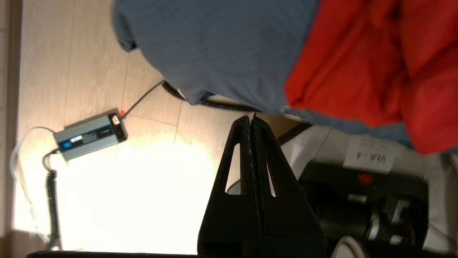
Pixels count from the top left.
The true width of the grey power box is eleven centimetres.
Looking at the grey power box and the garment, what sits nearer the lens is the garment.
